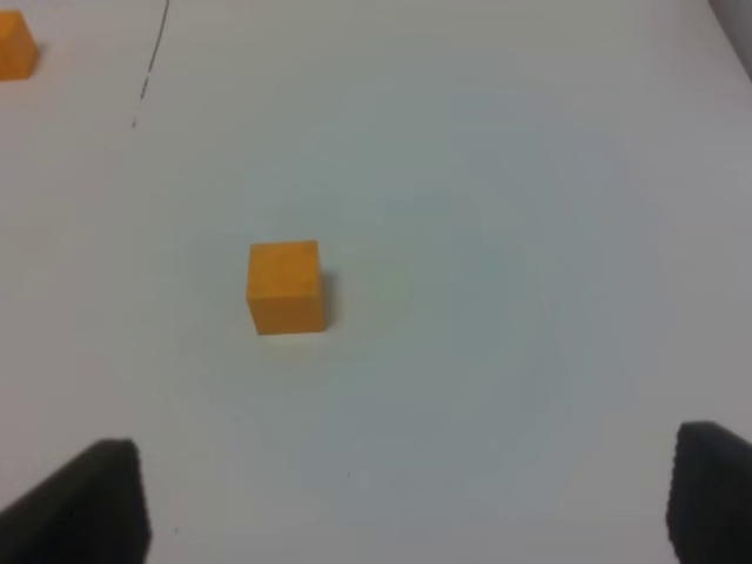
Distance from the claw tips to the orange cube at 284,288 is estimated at 0.264 metres.
